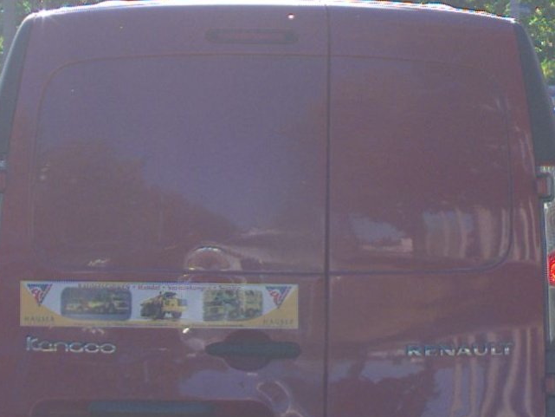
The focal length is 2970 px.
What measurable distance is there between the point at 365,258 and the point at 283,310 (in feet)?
0.81

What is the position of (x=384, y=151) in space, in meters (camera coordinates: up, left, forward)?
(0.14, -0.27, 7.49)

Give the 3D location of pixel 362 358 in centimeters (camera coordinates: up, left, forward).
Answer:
(-37, -21, 747)

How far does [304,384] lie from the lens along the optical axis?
7.48m

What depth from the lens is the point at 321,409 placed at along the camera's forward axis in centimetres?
746

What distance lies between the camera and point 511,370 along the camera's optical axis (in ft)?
24.6

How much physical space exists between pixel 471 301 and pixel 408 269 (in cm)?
18

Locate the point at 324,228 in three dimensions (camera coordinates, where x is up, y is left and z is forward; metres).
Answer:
(-0.05, -0.12, 7.60)

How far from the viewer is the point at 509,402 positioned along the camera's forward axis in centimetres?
752

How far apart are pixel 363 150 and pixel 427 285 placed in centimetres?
38

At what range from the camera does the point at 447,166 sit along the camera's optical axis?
7512mm

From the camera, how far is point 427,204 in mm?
7485

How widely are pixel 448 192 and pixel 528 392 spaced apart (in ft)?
1.79

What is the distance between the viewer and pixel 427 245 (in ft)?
24.6

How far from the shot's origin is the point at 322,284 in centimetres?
747

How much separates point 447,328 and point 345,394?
0.32 meters

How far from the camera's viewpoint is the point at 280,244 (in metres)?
7.47

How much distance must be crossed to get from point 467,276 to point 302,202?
1.50 feet
